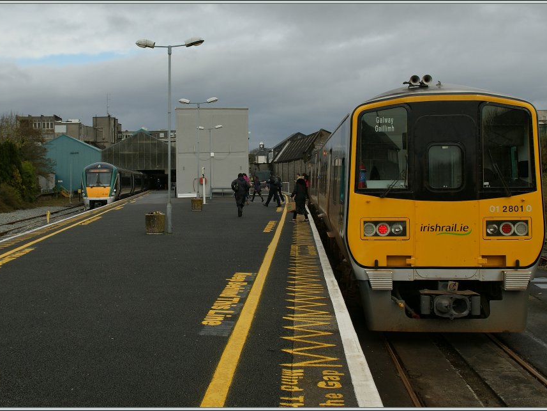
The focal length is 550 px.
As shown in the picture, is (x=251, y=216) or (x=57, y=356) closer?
(x=57, y=356)

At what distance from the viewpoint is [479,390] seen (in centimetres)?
551

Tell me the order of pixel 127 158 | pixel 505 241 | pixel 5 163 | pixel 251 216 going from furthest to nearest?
pixel 127 158, pixel 5 163, pixel 251 216, pixel 505 241

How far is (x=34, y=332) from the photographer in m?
6.04

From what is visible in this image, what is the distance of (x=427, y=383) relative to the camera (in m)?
5.72

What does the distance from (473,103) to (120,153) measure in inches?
2459

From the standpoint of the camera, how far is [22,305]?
7.30 m

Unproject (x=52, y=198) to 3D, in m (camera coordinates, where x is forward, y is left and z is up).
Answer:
(60.72, 24.85, 0.79)

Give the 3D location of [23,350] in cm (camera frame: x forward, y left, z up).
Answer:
(539, 250, -145)

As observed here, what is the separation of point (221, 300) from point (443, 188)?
3.34 metres

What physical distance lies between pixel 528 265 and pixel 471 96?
2.10 m

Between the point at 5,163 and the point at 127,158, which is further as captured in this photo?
the point at 127,158

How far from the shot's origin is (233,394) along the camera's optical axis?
436 cm

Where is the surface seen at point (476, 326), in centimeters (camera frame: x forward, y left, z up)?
(649, -238, -142)

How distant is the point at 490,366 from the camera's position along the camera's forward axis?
6.22 metres

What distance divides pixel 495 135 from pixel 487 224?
109cm

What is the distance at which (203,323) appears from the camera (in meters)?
6.45

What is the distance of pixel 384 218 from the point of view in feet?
21.7

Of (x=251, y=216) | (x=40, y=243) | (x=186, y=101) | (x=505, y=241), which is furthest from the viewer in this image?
(x=186, y=101)

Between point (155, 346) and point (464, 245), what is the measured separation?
3715 mm

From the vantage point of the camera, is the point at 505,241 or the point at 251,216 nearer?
the point at 505,241

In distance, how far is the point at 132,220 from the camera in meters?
20.1

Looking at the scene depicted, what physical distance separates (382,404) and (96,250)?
9.82 m
